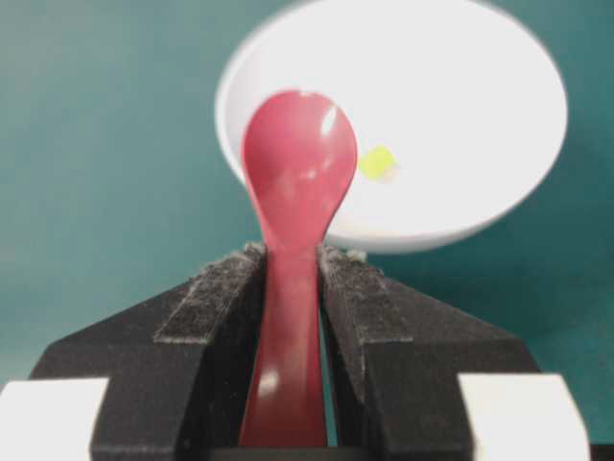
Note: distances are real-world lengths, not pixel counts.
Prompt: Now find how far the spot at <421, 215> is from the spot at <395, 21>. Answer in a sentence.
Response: From the spot at <395, 21> to the spot at <421, 215> it is 110 mm.

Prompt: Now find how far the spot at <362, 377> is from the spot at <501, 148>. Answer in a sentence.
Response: From the spot at <501, 148> to the spot at <362, 377> it is 233 mm.

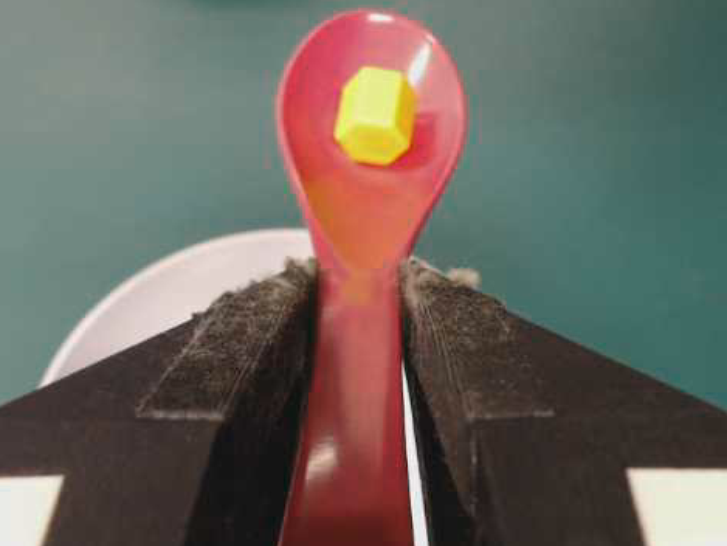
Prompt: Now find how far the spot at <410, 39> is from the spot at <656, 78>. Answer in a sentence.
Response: From the spot at <656, 78> to the spot at <410, 39> it is 349 mm.

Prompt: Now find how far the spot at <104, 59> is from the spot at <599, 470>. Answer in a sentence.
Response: From the spot at <599, 470> to the spot at <104, 59> it is 469 mm.

